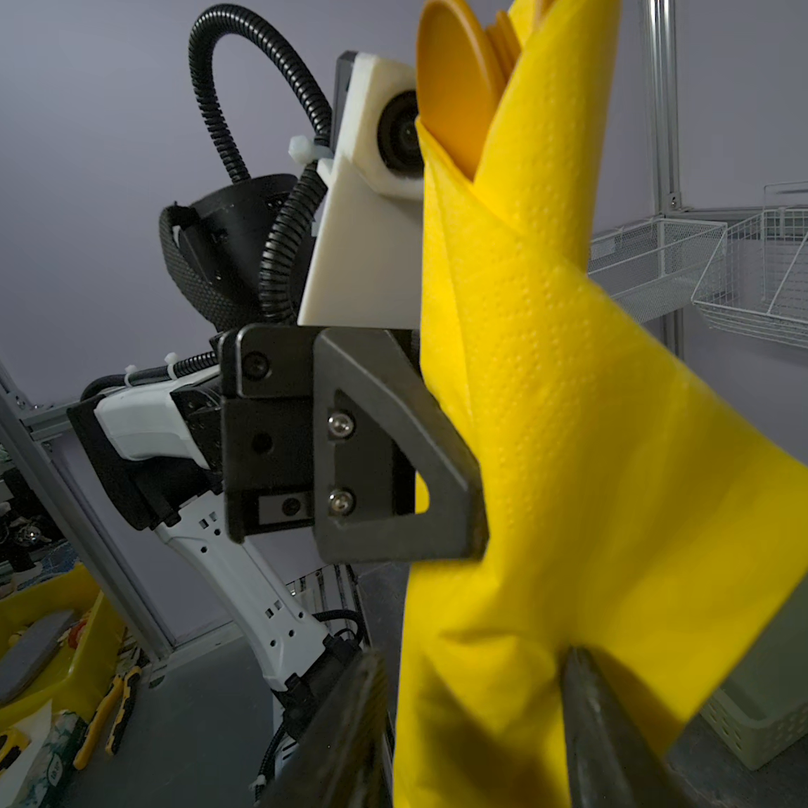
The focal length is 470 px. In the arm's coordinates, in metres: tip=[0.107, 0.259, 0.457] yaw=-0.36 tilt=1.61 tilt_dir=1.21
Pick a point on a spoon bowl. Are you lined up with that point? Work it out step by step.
Spoon bowl: pixel (451, 79)
Going straight down, the gripper lands at: (465, 676)
Gap right in the picture ≈ 0.019 m (measured parallel to the ground, though from here the point appears left of the landing spot)
Gap up in the picture ≈ 0.047 m
Picture right, in the arm's axes = (cos(yaw), sin(yaw)) = (cos(-0.36), sin(-0.36)) = (0.936, -0.352)
Picture up, in the arm's axes = (-sin(yaw), cos(yaw)) = (0.352, 0.936)
Move = gap right * picture right + gap up * picture up = 0.019 * (0.936, -0.352) + 0.047 * (0.352, 0.936) = (0.034, 0.037) m
Goal = tip + move = (0.107, 0.259) + (0.034, 0.037) = (0.141, 0.296) m
Length of the move = sqrt(0.034^2 + 0.037^2) = 0.050 m
Lined up (within 0.02 m)? 0.050 >= 0.02, so no
